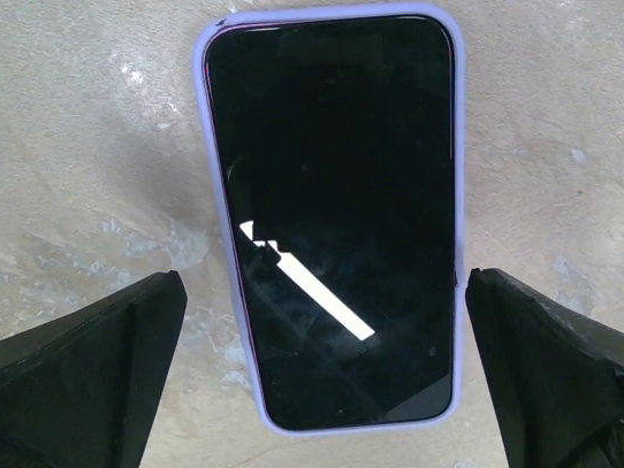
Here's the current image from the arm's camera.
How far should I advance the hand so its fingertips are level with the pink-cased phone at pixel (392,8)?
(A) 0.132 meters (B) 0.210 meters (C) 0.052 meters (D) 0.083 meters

C

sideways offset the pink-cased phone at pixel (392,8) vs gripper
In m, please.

Right by 0.019 meters.

